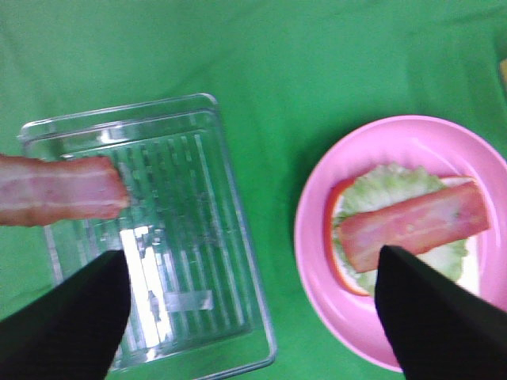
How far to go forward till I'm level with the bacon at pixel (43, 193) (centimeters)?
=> 13.9
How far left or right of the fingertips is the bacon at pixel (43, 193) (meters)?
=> 0.136 to the left
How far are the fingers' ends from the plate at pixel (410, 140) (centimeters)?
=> 26.8
